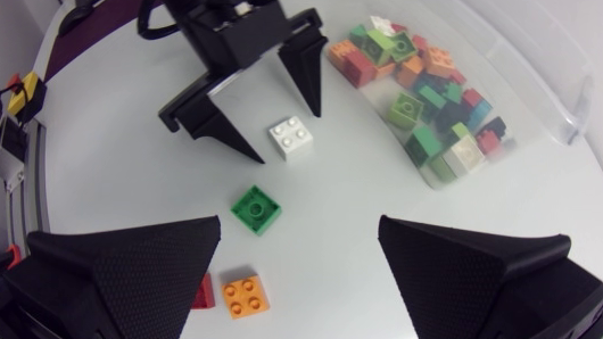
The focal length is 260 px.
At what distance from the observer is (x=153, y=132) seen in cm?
27.1

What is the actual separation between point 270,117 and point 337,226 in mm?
137

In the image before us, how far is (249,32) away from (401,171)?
198 millimetres

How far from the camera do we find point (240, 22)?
13.0cm

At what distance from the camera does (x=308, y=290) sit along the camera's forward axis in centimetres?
21.0

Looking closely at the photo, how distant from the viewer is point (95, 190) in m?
0.239

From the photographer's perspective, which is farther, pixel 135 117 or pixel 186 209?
pixel 135 117

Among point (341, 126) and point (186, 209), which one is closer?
point (186, 209)

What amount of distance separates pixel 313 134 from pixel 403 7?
0.518ft

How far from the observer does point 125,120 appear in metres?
0.279

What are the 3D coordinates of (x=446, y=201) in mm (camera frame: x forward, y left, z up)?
(243, -153, -36)

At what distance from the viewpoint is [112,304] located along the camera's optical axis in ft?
0.132

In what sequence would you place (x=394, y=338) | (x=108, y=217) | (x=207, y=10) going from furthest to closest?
(x=108, y=217), (x=394, y=338), (x=207, y=10)

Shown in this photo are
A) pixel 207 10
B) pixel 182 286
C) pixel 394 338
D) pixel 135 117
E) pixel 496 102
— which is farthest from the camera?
pixel 135 117

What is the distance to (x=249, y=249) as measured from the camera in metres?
0.224

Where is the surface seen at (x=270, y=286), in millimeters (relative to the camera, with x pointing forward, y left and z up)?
(211, 27, -103)

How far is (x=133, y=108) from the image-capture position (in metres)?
0.286

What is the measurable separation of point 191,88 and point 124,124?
7.00 inches

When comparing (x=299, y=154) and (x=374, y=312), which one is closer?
(x=374, y=312)

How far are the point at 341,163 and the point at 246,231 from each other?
11.5cm

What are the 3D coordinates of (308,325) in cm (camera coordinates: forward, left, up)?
(19.7, -0.6, -13.7)

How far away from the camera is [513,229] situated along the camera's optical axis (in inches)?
8.94

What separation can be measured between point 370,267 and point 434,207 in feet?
0.301
